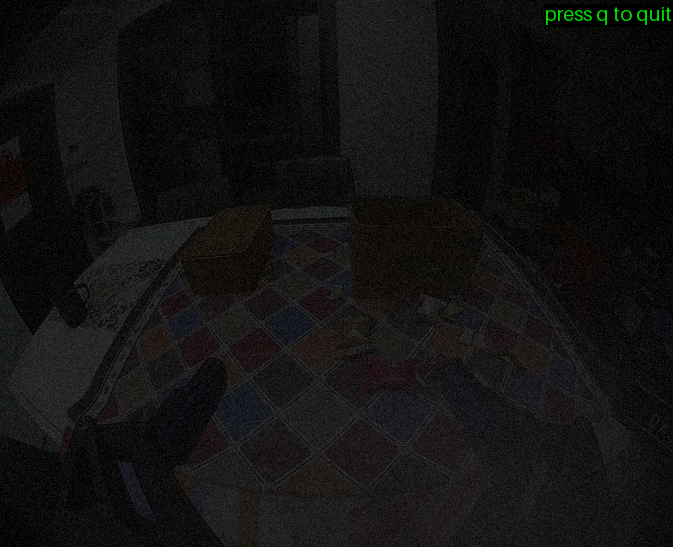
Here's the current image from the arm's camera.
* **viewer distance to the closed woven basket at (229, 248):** 46.8cm.
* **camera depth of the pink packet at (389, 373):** 32.3cm.
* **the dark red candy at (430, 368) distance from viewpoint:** 33.2cm.
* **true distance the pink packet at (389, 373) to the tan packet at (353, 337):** 7.6cm.
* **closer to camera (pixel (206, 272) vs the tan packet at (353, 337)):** The tan packet at (353, 337).
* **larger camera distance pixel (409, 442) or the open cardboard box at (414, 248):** The open cardboard box at (414, 248).
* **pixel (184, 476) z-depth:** 21.7cm.
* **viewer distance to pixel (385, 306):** 46.3cm.
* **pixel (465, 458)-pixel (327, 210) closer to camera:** Pixel (465, 458).
